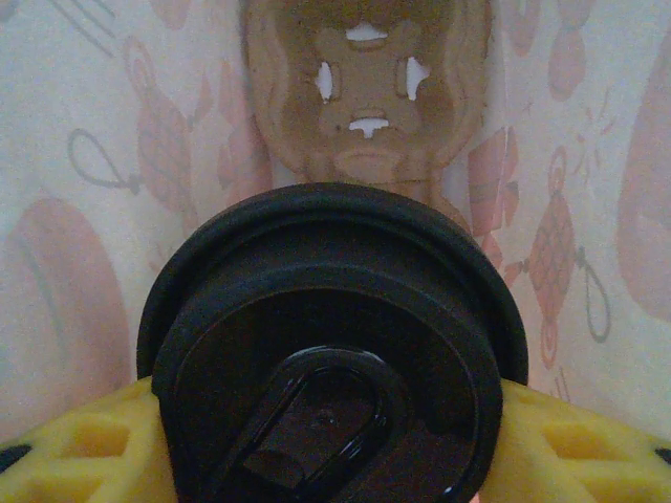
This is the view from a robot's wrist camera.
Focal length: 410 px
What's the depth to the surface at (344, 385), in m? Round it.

Roughly 0.08 metres.

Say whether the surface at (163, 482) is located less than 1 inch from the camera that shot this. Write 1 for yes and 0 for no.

0

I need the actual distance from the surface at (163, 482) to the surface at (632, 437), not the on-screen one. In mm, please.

My estimate is 72 millimetres.

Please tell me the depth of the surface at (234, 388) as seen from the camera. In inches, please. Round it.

Roughly 3 inches.

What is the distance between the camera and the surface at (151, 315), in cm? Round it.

I'd estimate 9 centimetres.

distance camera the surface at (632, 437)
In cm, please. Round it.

Around 7 centimetres.

